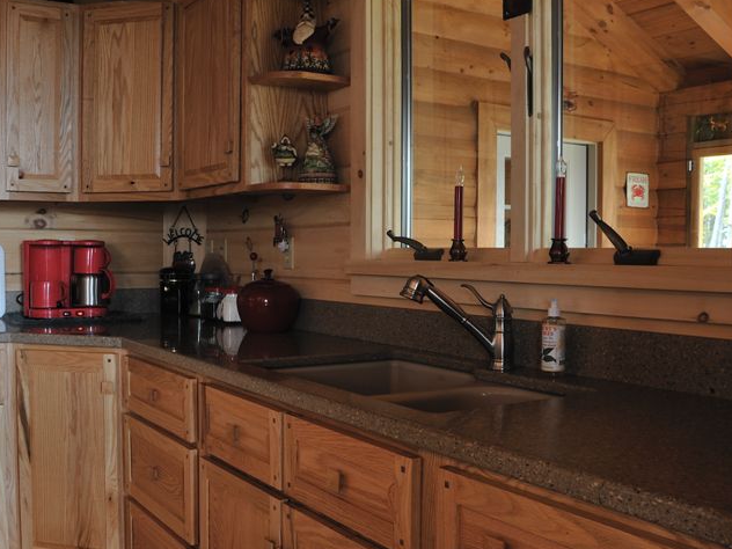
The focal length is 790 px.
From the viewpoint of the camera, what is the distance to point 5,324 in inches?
116

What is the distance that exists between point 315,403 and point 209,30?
5.82ft

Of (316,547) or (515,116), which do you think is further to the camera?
(515,116)

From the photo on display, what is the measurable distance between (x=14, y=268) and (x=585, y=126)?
96.5 inches

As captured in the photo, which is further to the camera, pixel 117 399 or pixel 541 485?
pixel 117 399

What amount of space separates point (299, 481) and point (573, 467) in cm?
73

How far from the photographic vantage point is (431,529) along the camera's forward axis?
1.29 meters

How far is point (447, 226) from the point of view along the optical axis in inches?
93.6

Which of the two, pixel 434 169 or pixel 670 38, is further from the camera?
pixel 434 169

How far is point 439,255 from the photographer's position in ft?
7.53

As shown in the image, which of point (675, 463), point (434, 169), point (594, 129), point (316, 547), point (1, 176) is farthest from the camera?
point (1, 176)

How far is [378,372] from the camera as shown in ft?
7.14

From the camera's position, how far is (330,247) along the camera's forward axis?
8.80ft

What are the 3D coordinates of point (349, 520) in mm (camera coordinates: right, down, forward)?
(-33, 458, 1470)

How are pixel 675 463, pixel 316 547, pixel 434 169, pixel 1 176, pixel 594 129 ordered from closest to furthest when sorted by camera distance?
pixel 675 463
pixel 316 547
pixel 594 129
pixel 434 169
pixel 1 176

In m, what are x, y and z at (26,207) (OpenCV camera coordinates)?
(-1.46, -0.29, 3.29)

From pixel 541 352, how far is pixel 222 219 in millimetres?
1919

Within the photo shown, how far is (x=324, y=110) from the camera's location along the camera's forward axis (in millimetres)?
2693

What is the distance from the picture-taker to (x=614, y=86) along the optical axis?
1.84m

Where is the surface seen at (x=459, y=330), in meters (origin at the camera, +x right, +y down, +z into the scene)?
(0.24, 0.15, 2.11)

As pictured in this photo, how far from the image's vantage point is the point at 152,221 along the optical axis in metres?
3.61

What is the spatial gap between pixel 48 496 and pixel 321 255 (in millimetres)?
1265

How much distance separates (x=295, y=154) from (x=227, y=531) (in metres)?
1.24
